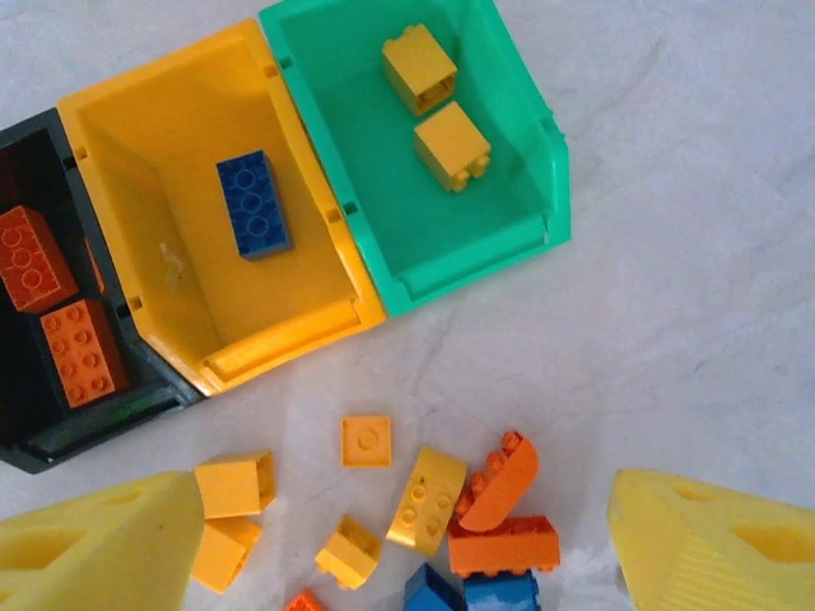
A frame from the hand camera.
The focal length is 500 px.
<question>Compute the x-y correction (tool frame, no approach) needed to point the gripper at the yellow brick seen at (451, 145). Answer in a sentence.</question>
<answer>3.1 cm right and 2.7 cm up should do it.</answer>
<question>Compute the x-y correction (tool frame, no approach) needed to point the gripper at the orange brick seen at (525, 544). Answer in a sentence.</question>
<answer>7.2 cm right and 17.7 cm down should do it.</answer>
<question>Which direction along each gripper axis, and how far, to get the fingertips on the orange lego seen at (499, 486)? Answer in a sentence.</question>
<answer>Using the gripper's own axes, the move from the fingertips to the orange lego seen at (499, 486) is 5.8 cm right, 15.0 cm down and 14.7 cm forward.</answer>
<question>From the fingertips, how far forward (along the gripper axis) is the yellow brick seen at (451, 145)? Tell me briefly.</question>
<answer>About 25.1 cm, forward only.</answer>
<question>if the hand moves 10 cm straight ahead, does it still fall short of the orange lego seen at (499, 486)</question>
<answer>yes</answer>
